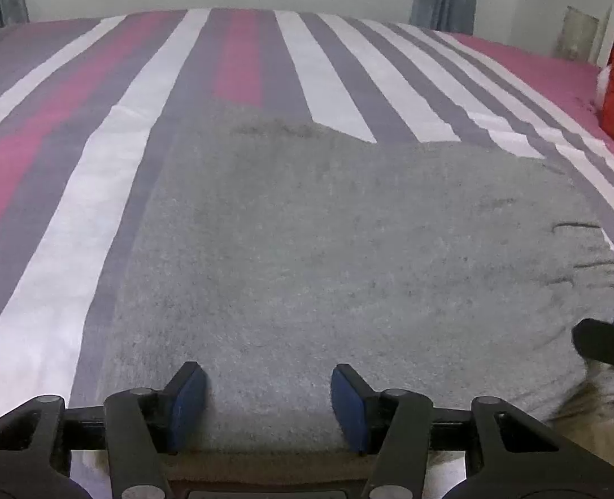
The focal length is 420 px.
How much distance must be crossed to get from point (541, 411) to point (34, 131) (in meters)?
0.471

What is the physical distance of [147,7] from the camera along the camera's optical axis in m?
1.406

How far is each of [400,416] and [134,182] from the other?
0.272 meters

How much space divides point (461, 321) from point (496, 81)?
65.6 centimetres

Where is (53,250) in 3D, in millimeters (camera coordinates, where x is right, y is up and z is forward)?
(-162, 1, 233)

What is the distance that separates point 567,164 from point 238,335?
18.21 inches

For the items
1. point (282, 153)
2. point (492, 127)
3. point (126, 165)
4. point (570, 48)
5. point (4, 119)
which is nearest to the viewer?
point (282, 153)

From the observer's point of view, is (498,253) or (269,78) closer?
(498,253)

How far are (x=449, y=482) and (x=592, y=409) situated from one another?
0.085m

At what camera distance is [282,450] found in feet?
0.416

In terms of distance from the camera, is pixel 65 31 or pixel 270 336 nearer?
pixel 270 336

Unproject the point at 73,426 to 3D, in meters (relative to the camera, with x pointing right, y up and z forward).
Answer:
(-0.056, -0.043, 0.083)

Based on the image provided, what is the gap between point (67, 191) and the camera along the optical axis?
0.279m

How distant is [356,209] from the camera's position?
8.82 inches

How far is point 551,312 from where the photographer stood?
0.610 ft

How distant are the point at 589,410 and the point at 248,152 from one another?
0.241m

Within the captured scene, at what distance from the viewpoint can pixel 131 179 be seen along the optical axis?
0.297 m

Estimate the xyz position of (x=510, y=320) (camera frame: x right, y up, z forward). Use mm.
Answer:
(98, -32, 181)

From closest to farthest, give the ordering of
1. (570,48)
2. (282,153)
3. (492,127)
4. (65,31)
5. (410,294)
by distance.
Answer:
(410,294), (282,153), (492,127), (65,31), (570,48)

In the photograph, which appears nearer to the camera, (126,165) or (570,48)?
(126,165)

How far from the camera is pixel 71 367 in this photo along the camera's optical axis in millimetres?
175

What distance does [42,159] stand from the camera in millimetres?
311

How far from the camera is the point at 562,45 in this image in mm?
1286
